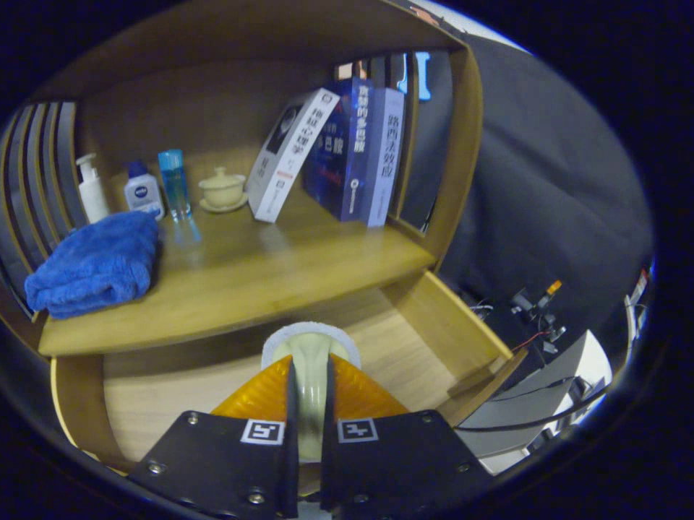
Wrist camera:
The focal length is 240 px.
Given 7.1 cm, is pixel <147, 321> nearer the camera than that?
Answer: no
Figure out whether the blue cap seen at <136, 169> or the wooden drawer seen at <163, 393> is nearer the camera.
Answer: the wooden drawer
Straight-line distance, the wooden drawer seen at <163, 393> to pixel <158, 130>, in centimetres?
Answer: about 49.5 cm
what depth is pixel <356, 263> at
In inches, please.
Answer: about 11.1 in
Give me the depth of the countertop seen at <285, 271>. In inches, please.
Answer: about 9.9 in
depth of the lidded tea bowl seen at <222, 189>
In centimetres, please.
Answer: about 31.8 cm
